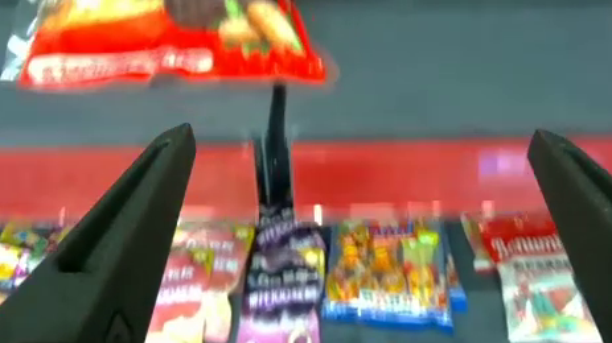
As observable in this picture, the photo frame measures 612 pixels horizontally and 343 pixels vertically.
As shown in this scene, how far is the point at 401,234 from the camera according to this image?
1.890 ft

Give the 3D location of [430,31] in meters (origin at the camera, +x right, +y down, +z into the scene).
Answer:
(0.079, -0.089, 0.267)

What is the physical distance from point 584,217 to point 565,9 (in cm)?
24.7

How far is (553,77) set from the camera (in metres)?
0.231

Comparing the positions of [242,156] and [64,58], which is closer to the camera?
[242,156]

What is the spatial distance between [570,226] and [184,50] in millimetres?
199

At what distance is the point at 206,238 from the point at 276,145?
0.443 metres

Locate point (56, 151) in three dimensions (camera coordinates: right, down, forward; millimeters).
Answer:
(-118, -10, 212)

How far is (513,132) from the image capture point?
20.4 cm

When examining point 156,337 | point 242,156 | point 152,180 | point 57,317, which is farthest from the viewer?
point 156,337

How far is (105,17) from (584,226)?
235mm

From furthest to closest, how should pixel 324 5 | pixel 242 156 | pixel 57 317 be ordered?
pixel 324 5, pixel 242 156, pixel 57 317

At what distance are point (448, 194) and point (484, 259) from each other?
1.347 feet

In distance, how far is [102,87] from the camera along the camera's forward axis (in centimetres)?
23.8

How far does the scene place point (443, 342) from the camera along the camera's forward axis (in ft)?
1.688

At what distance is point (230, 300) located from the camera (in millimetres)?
580

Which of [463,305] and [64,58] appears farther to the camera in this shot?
[463,305]

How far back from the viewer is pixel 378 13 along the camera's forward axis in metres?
0.283

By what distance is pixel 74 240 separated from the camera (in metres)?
0.086

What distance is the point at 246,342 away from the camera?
21.19 inches

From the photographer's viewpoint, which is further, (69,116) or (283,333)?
(283,333)

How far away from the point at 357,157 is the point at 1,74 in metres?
0.207

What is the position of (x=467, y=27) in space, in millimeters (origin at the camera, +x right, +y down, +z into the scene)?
(104, -93, 268)
